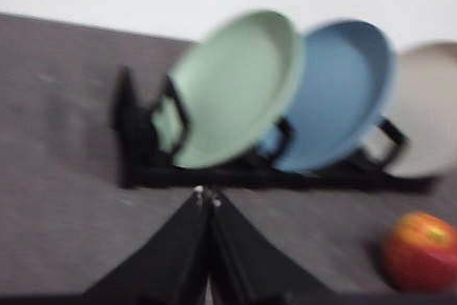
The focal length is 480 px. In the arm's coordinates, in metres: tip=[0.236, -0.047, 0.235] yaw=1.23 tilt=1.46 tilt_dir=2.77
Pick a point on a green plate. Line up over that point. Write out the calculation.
Green plate: at (235, 80)
Spot straight below the gripper: below the image
Error right in the image ~ 0.066 m
Error up in the image ~ 0.388 m
Image right, in the arm's axes = (cos(yaw), sin(yaw)) = (cos(1.23), sin(1.23)) = (0.334, 0.942)
Image up, in the arm's axes = (-sin(yaw), cos(yaw)) = (-0.942, 0.334)
Move = error right * image right + error up * image up = 0.066 * (0.334, 0.942) + 0.388 * (-0.942, 0.334) = (-0.343, 0.192) m
Target = tip + move = (0.236, -0.047) + (-0.343, 0.192) = (-0.107, 0.145) m
Distance to move = sqrt((-0.343)**2 + 0.192**2) = 0.393 m
Lined up before the move (within 0.02 m)? 0.393 >= 0.02, so no
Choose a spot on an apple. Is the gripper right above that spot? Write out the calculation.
Apple: at (427, 253)
Spot straight below the gripper: below the image
Error right in the image ~ 0.252 m
Error up in the image ~ 0.221 m
Image right, in the arm's axes = (cos(yaw), sin(yaw)) = (cos(1.23), sin(1.23)) = (0.334, 0.942)
Image up, in the arm's axes = (-sin(yaw), cos(yaw)) = (-0.942, 0.334)
Move = error right * image right + error up * image up = 0.252 * (0.334, 0.942) + 0.221 * (-0.942, 0.334) = (-0.124, 0.311) m
Target = tip + move = (0.236, -0.047) + (-0.124, 0.311) = (0.112, 0.264) m
Distance to move = sqrt((-0.124)**2 + 0.311**2) = 0.335 m
Lined up (within 0.02 m)? 0.335 >= 0.02, so no
